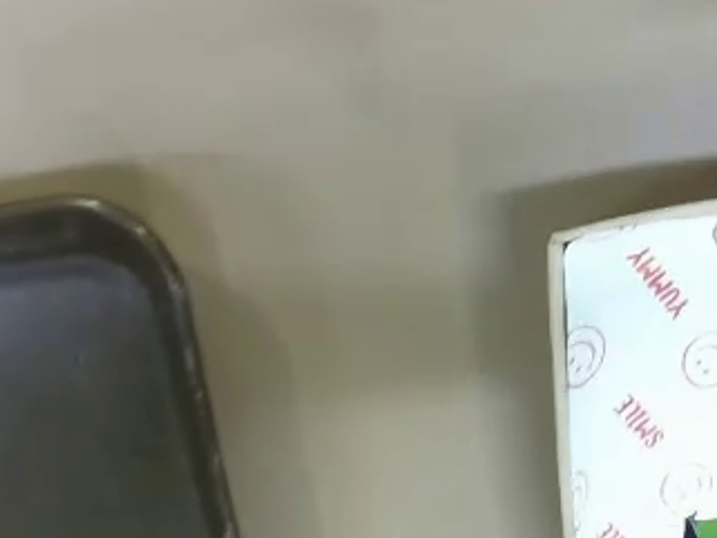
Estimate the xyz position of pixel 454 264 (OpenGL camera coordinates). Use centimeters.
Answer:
(2.6, 0.1, -22.3)

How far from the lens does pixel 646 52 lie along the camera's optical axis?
0.205 m

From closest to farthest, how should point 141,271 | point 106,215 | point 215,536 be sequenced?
point 106,215 → point 141,271 → point 215,536

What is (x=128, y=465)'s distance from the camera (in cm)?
24.1

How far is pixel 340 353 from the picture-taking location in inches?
9.10

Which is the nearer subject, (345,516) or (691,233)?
(691,233)

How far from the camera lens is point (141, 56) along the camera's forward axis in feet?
0.704

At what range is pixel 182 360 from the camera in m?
0.225

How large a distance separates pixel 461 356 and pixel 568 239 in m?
0.048

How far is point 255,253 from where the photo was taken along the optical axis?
8.87 inches

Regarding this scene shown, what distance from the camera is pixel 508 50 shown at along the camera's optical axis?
0.683 ft

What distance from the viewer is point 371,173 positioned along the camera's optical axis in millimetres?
218

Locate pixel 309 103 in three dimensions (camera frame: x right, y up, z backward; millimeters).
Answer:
(-14, 44, -215)

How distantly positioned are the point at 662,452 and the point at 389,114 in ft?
0.429

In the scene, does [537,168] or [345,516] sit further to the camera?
[345,516]

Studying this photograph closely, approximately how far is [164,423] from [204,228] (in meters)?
0.060

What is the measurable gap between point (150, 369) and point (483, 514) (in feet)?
0.363

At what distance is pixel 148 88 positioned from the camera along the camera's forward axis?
21.6cm

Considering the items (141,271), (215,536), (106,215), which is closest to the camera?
(106,215)

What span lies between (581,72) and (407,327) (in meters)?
0.086

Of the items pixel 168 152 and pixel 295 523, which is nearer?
pixel 168 152

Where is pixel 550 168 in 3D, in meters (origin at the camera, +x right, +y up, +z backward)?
(0.052, 0.028, -0.215)
